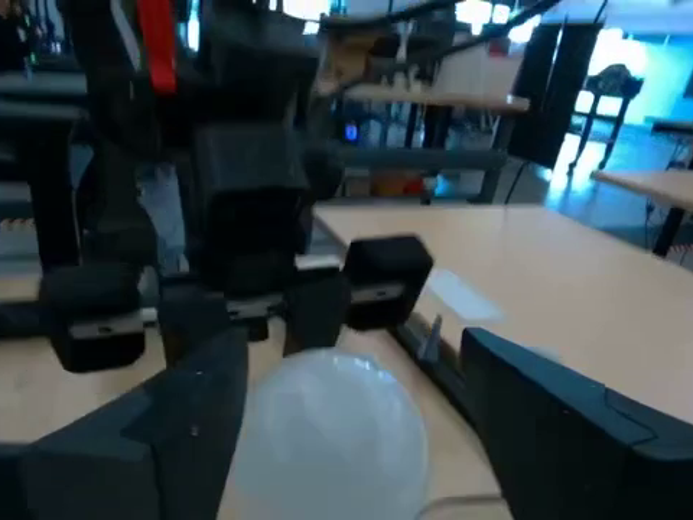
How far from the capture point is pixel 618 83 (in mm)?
5401

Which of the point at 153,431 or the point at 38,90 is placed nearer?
the point at 153,431

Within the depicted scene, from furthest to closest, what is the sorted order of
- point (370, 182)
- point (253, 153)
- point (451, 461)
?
point (370, 182) → point (451, 461) → point (253, 153)

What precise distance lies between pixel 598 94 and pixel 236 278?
6.315 meters

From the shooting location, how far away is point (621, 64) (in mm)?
5414

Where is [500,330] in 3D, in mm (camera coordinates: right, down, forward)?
(231, 106, 730)

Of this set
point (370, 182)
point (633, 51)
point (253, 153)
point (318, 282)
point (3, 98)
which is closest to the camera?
point (253, 153)

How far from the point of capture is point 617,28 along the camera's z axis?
214.43 inches

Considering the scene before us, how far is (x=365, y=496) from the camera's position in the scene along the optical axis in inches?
4.65

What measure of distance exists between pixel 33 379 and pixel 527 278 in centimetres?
82.1

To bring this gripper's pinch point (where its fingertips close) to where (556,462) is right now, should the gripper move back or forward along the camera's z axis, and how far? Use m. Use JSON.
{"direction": "back", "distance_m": 0.036}

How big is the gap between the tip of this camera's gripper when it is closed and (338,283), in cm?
12.0

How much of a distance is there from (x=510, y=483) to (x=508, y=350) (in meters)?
0.024

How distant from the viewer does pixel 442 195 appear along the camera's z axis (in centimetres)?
291.0

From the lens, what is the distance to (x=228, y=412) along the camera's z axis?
87 mm

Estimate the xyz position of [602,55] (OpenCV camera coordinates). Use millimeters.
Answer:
(2928, -2347, 5596)

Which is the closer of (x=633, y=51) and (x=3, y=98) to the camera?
(x=3, y=98)

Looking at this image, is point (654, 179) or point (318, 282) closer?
point (318, 282)

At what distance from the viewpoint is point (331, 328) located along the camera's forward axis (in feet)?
0.756

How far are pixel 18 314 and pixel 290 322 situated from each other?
50.8cm

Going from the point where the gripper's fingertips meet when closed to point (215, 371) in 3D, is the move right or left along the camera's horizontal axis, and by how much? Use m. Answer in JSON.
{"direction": "left", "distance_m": 0.024}

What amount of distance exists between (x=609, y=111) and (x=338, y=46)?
15.240 ft

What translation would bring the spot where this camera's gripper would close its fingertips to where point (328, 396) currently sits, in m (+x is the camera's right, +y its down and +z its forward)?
(-0.007, 0.016, 0.011)

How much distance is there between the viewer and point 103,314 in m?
0.198

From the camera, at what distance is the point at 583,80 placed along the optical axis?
5021 mm

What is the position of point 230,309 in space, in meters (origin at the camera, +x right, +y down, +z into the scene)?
(-0.058, 0.025, 0.228)

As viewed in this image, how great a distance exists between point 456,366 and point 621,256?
27.10 inches
